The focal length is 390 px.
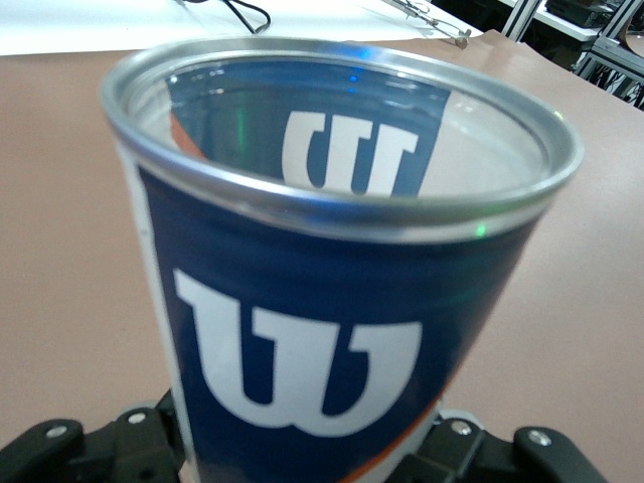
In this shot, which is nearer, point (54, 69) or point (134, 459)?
point (134, 459)

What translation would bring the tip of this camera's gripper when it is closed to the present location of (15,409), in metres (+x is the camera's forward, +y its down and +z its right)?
(0.037, 0.023, -0.151)

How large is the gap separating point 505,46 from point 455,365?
3.439 ft

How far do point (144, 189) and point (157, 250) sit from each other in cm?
1.4

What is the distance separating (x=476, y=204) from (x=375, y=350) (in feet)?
0.12

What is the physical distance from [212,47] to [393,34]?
0.80 metres

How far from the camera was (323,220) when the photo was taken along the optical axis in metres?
0.07

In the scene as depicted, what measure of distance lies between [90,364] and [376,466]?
192mm

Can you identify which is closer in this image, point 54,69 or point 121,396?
point 121,396

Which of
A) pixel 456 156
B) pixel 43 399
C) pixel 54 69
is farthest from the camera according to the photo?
pixel 54 69

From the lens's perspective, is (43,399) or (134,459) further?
(43,399)

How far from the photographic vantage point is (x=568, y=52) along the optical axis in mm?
1380

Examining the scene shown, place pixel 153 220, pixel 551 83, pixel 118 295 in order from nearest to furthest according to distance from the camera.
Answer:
pixel 153 220, pixel 118 295, pixel 551 83

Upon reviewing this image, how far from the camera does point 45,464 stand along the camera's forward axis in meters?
0.09

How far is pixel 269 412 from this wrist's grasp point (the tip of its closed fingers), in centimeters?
7.7

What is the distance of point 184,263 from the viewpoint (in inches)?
3.14

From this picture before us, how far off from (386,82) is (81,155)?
31.8 cm

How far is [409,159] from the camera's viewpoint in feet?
0.44

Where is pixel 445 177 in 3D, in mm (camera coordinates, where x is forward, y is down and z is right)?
(129, -23, 40)

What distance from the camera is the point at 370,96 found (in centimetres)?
13.2

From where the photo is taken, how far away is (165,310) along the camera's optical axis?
0.300 ft

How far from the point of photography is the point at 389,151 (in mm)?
135

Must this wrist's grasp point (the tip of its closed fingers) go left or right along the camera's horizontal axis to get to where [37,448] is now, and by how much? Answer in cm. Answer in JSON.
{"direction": "left", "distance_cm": 6.1}

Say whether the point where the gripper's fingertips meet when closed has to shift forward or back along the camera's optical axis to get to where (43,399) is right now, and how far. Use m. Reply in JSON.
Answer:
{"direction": "forward", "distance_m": 0.043}

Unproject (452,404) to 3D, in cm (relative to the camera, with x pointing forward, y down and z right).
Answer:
(26.1, 10.6, 8.6)

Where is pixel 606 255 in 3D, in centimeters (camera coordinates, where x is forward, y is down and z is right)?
(42.7, 1.0, 31.1)

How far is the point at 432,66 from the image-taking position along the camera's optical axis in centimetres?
12.5
